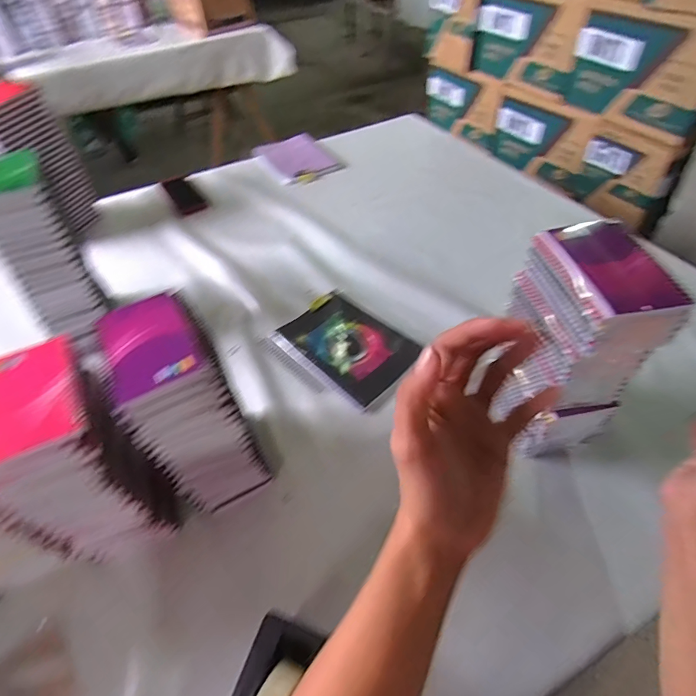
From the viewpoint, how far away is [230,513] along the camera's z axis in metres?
0.558

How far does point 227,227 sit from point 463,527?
0.822m

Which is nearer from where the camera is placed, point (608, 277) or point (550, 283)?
point (608, 277)

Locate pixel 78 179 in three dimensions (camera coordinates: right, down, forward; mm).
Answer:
(-546, -342, 909)

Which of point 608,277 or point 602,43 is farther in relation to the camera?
point 602,43

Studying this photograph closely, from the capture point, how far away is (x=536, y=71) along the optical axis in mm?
1414

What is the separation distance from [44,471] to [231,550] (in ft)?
0.774

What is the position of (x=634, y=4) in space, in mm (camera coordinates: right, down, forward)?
(737, -883, 1152)

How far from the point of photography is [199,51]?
1948 millimetres

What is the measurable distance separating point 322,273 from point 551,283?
0.485 metres

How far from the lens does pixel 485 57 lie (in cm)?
151.8

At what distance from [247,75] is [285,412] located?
6.396 ft

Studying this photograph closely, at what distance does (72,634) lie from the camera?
0.467 meters

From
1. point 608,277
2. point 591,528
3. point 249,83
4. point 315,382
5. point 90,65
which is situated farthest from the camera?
point 249,83

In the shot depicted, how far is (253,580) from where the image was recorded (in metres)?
0.515

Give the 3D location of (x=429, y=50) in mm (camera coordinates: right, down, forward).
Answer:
(306, -1122, 1690)

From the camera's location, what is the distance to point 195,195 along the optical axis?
3.401 ft

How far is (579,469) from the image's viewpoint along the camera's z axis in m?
0.563

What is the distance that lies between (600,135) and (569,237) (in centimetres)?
121.6

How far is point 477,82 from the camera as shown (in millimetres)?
1601

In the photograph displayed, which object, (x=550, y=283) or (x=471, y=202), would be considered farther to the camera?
(x=471, y=202)

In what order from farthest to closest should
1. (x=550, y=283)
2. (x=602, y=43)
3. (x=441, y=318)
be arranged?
(x=602, y=43) → (x=441, y=318) → (x=550, y=283)

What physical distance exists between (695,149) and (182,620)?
1.584 metres
